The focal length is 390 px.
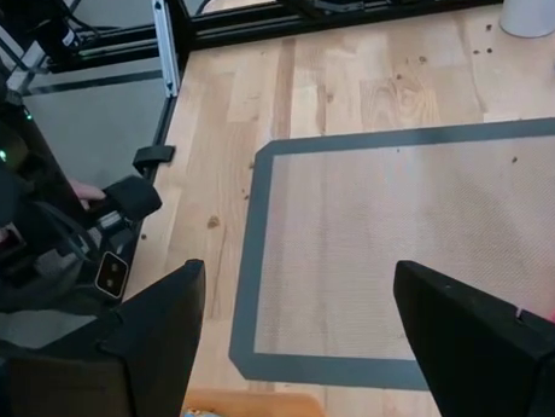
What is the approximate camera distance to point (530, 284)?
36.2 cm

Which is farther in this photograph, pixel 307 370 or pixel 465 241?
pixel 465 241

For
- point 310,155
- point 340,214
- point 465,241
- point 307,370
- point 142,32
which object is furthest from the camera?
point 142,32

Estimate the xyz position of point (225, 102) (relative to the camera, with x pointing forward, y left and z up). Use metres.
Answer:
(0.577, 0.079, 0.157)

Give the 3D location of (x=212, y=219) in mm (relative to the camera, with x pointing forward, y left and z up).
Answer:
(469, 78, -13)

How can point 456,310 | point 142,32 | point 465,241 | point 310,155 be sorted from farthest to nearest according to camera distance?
1. point 142,32
2. point 310,155
3. point 465,241
4. point 456,310

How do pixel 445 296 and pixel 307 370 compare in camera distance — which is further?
pixel 307 370

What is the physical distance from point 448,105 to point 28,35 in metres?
0.67

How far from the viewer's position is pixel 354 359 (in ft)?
1.17

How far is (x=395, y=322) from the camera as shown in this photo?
0.37 m

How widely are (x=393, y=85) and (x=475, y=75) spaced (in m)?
0.10

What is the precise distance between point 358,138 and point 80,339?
1.518 feet

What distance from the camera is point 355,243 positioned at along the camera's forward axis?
0.42 metres

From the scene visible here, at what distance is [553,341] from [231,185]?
442 mm

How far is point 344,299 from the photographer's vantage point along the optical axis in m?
0.39

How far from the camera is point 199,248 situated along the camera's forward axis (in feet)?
1.48

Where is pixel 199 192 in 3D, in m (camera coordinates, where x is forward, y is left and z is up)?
(0.495, 0.100, 0.020)

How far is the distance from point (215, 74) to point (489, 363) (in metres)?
0.61

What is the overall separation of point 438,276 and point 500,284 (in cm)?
32.4

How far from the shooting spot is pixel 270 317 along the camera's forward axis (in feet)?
1.28

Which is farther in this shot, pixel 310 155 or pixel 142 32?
pixel 142 32

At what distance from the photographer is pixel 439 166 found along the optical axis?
44.6 centimetres

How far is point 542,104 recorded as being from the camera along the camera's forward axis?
0.46 meters
